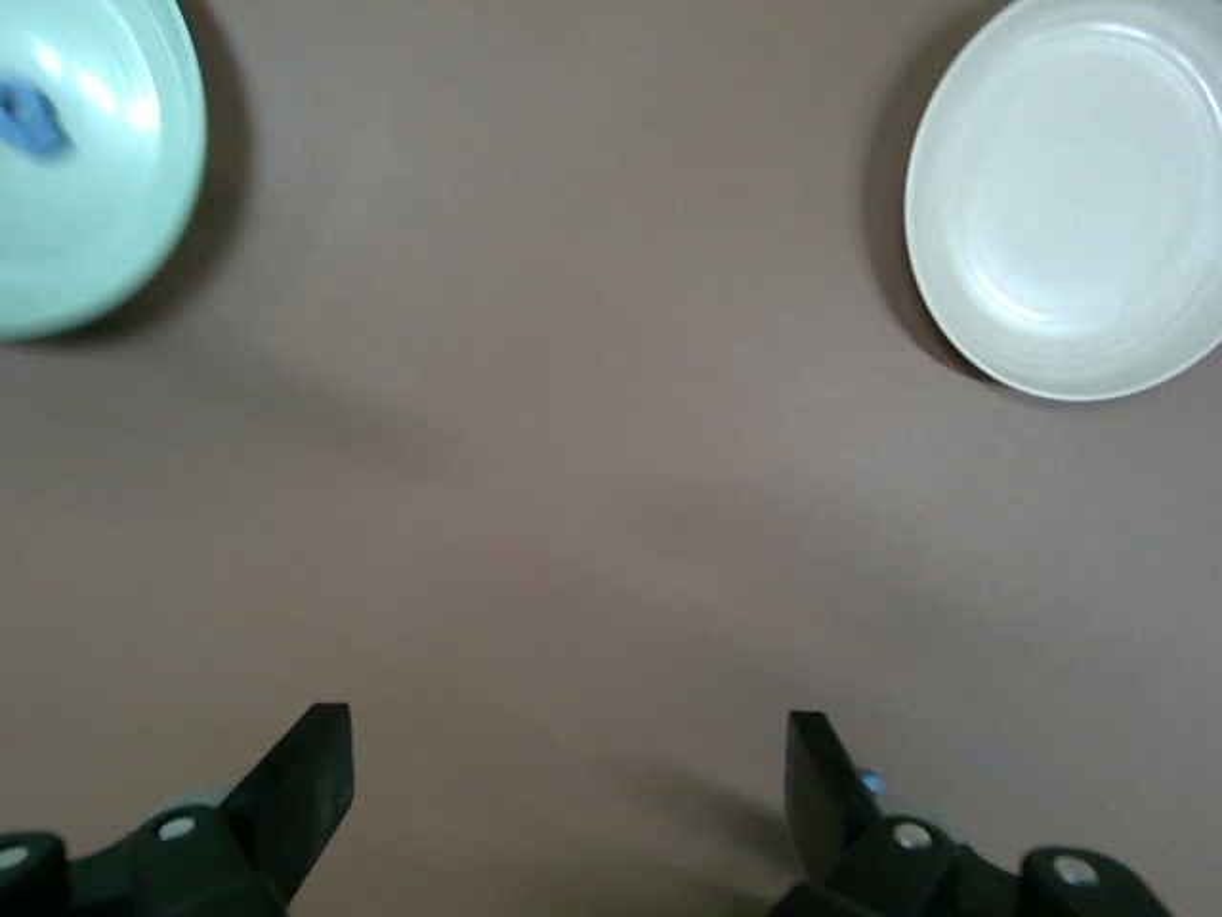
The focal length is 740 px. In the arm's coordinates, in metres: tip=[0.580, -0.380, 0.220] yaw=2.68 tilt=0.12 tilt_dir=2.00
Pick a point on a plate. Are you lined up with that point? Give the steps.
Plate: pixel (1062, 195)
Where the gripper would land: (557, 515)
Gap right in the image: about 0.259 m
Gap up in the image: about 0.159 m
Image right, in the arm's axes = (cos(yaw), sin(yaw)) = (cos(2.68), sin(2.68)) = (-0.895, 0.445)
Image up, in the arm's axes = (-sin(yaw), cos(yaw)) = (-0.445, -0.895)
Move = gap right * image right + gap up * image up = 0.259 * (-0.895, 0.445) + 0.159 * (-0.445, -0.895) = (-0.303, -0.027) m
Target = tip + move = (0.580, -0.380) + (-0.303, -0.027) = (0.277, -0.407) m
Distance to move = sqrt((-0.303)^2 + (-0.027)^2) = 0.304 m
Lined up (within 0.02 m)? 0.304 >= 0.02, so no
